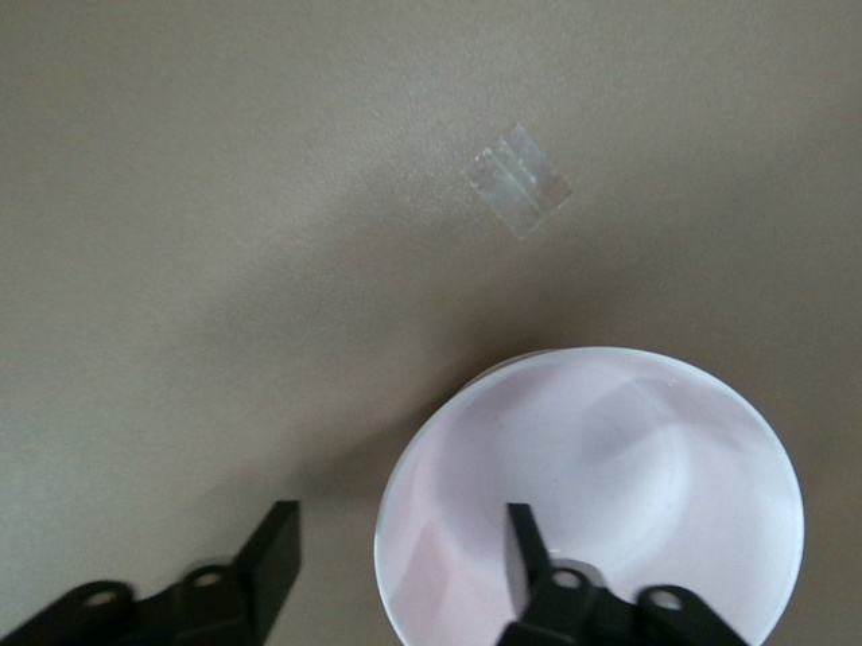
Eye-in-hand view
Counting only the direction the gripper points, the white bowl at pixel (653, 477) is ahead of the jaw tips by 2.4 centimeters.
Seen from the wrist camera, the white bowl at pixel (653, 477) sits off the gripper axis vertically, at 0.7 centimeters up.
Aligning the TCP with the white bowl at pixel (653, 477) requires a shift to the right.
